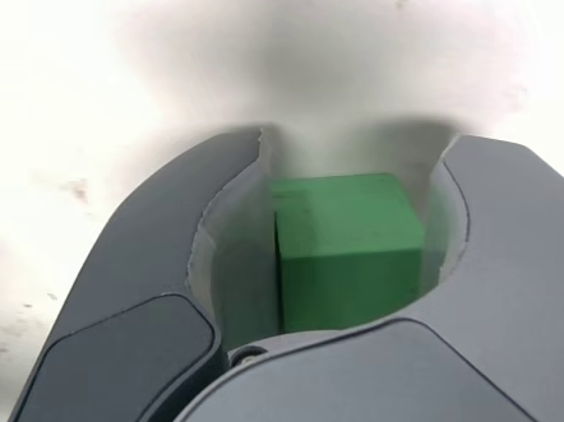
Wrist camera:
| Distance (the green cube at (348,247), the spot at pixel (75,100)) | 87 mm. |
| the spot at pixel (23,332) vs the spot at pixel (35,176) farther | The spot at pixel (23,332). |
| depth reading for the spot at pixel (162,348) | 70 mm. |
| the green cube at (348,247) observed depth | 124 mm. |
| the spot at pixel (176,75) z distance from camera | 139 mm. |
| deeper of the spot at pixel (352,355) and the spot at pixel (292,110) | The spot at pixel (292,110). |
